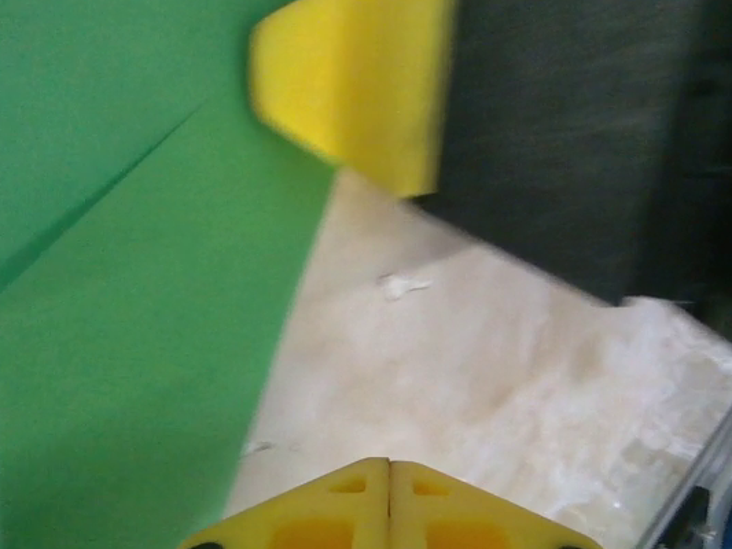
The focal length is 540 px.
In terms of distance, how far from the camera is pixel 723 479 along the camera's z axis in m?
0.442

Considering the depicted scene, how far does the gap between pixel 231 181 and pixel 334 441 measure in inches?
2.53

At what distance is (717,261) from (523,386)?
0.107 m

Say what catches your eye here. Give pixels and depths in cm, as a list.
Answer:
- paper [106,301]: 8.7 cm

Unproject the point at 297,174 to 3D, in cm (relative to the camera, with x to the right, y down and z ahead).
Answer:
(-1.3, -1.9, 10.7)

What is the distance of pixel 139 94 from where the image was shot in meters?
0.085

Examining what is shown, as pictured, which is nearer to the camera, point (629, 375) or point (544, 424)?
point (544, 424)

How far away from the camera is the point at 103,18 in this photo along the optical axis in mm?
80

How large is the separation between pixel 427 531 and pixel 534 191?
0.048 metres

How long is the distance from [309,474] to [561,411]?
0.122m

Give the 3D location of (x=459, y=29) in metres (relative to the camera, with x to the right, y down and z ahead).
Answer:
(0.012, -0.031, 0.068)

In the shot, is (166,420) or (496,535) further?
(166,420)

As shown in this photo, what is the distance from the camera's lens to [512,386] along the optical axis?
0.177 meters

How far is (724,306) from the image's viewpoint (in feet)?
0.265

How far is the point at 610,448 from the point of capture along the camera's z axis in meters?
0.249

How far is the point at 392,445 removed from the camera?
0.140 meters

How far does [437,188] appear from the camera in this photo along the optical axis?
75 millimetres

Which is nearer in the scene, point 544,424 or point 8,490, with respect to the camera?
point 8,490
